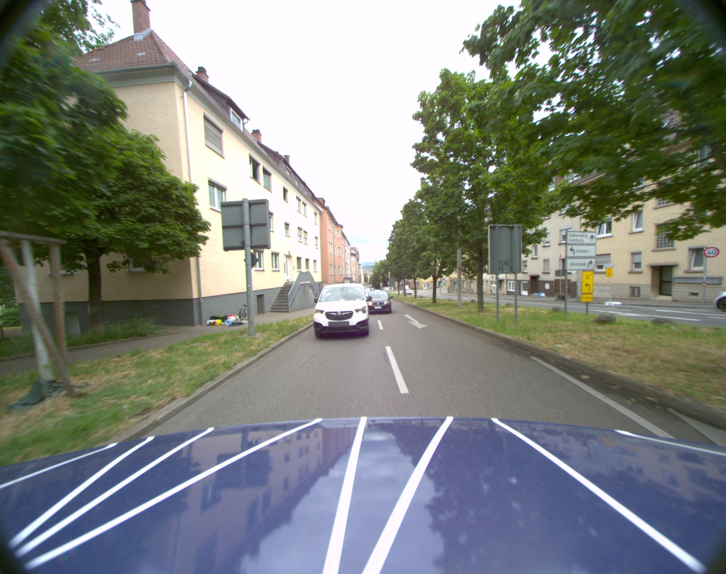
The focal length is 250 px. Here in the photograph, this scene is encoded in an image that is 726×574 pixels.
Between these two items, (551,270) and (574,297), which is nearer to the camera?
(574,297)

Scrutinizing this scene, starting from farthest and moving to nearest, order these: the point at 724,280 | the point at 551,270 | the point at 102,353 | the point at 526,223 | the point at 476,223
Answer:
the point at 551,270
the point at 724,280
the point at 526,223
the point at 476,223
the point at 102,353

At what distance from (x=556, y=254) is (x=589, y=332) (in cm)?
2430

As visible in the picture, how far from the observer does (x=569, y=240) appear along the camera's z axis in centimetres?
967

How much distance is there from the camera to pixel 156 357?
20.5ft

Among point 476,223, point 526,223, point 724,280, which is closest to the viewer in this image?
point 476,223

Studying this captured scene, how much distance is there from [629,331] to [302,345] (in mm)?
9742

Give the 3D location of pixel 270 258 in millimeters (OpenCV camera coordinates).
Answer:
(-6405, -2122, 17377)

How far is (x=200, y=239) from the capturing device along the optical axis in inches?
369

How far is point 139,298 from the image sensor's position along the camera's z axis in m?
10.4

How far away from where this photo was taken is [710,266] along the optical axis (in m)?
14.8

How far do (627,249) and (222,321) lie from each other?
28250mm

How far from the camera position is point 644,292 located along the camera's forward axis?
1844 cm

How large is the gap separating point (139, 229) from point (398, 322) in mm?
9584

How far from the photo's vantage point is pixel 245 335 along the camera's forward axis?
885cm

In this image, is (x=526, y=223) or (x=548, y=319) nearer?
(x=548, y=319)

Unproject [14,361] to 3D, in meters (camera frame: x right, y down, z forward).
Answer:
(-8.04, 1.64, 5.86)

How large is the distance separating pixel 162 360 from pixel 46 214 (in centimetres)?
378

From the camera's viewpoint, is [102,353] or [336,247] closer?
[102,353]

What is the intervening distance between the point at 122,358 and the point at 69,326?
8832 mm

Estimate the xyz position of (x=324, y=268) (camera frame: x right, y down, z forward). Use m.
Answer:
(-4.98, -2.62, 31.99)

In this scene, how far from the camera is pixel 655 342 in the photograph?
612 centimetres

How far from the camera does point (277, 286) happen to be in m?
18.4
